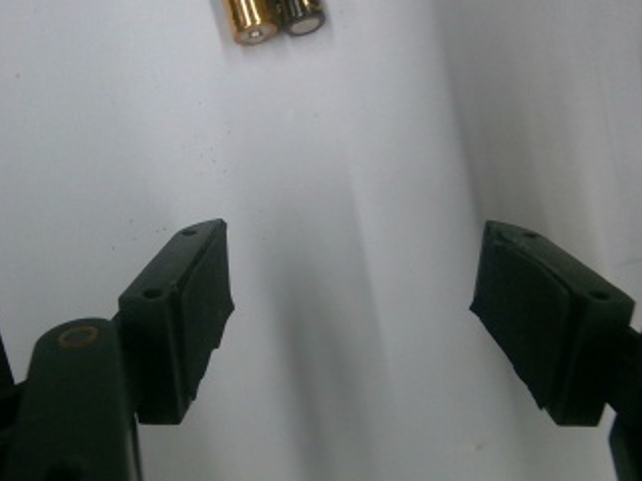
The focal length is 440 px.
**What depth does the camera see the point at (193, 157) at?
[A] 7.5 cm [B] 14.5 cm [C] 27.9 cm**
B

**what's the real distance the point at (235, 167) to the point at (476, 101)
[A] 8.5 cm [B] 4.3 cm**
A

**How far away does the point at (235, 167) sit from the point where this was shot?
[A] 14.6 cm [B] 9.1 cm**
A

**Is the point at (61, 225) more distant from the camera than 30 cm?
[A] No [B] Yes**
A

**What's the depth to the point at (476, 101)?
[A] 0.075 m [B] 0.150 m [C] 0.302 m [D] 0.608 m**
B

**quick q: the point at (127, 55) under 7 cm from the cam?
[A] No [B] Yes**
A

